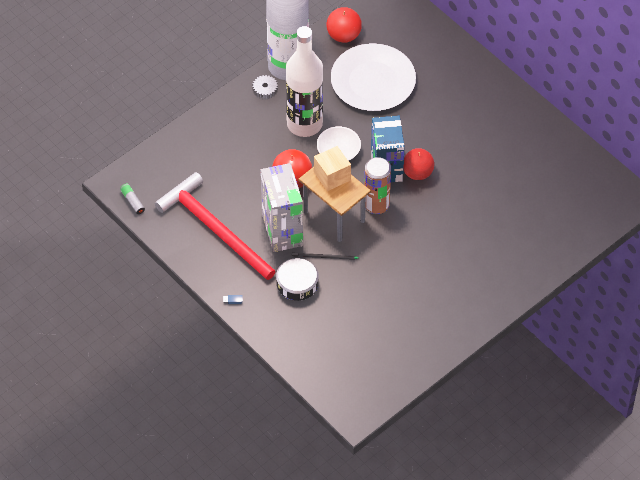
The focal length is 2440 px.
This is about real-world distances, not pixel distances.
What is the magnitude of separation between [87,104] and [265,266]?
1.501 meters

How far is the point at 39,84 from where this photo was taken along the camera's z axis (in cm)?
631.4

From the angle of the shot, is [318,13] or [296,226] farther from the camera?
[318,13]

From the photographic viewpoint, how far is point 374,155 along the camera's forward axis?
5.024 meters

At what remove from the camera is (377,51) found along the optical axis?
17.200ft

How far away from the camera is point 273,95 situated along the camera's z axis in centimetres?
518.6

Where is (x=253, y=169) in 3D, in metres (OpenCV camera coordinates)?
(-0.138, -0.147, 5.082)

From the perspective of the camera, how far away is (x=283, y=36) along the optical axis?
200.45 inches

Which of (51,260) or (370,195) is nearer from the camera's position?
(370,195)

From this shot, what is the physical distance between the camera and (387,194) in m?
4.972

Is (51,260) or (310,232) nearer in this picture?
(310,232)

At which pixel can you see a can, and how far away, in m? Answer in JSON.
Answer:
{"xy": [378, 185], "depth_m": 4.929}

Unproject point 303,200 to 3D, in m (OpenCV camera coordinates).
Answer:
(-0.034, -0.081, 4.985)

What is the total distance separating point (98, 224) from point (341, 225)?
1281mm

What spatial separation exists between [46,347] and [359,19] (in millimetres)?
1215

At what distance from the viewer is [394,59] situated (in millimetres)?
5232

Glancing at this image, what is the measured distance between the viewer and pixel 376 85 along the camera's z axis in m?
5.202

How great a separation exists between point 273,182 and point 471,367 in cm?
114.9
